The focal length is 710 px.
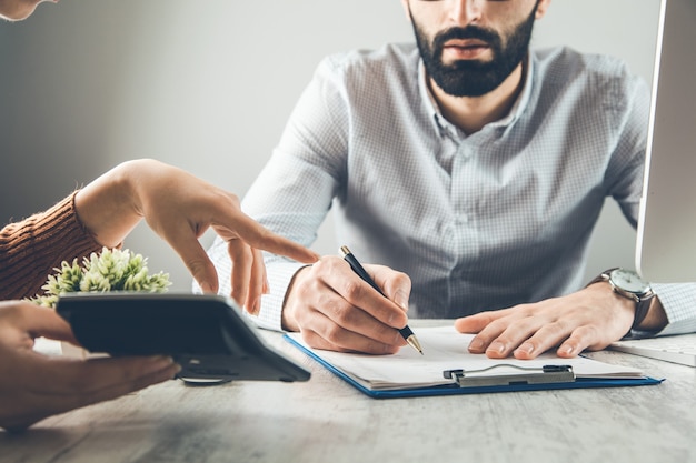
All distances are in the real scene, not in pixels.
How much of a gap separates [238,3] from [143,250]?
0.81 m

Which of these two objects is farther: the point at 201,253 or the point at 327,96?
the point at 327,96

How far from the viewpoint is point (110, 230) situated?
3.31 ft

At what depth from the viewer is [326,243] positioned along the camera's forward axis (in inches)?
86.7

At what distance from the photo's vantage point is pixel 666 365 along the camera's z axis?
0.88 m

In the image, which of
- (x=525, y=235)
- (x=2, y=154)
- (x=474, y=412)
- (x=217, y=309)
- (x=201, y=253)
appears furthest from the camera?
(x=2, y=154)

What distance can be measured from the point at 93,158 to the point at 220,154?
39 centimetres

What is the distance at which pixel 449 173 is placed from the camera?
5.44 ft

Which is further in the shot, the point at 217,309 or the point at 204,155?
the point at 204,155

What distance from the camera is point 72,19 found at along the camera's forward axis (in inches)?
83.0

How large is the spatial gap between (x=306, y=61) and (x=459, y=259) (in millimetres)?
858

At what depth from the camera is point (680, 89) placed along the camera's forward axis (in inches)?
31.5

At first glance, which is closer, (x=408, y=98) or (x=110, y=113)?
(x=408, y=98)

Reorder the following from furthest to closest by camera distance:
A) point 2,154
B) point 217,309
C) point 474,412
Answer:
point 2,154 → point 474,412 → point 217,309

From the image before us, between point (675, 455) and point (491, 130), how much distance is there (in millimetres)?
1183

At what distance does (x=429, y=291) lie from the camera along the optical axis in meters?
1.70

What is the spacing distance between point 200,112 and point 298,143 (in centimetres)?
57

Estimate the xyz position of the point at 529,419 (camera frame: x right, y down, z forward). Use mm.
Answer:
(157, 162, 612)

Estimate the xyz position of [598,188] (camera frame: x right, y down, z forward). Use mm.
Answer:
(598, -103, 1692)

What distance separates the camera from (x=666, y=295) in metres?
1.13

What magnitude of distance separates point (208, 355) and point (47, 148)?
5.91 feet

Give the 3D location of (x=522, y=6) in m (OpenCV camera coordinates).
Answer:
(0.41, -0.53, 1.68)

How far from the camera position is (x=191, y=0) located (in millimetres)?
2129
